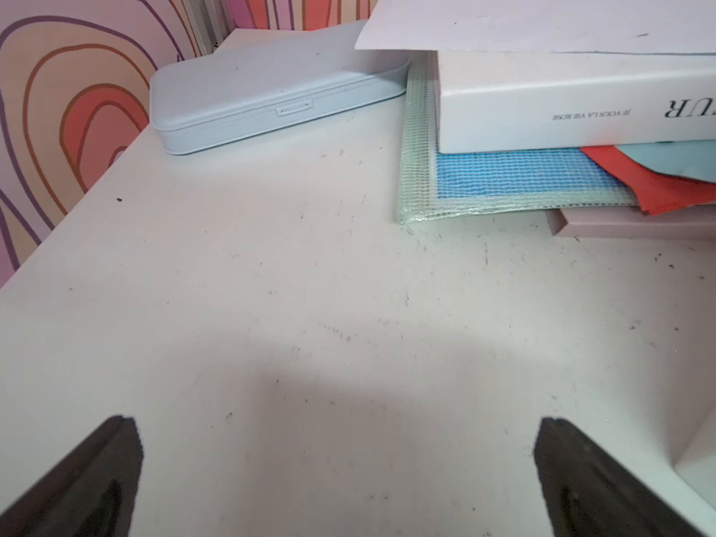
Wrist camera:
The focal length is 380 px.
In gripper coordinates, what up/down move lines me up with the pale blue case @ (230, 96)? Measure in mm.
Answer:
Shift 40 millimeters up.
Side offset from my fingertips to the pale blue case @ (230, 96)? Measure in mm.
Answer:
My estimate is 90 millimeters left.
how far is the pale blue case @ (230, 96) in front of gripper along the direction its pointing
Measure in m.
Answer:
Approx. 0.223 meters.
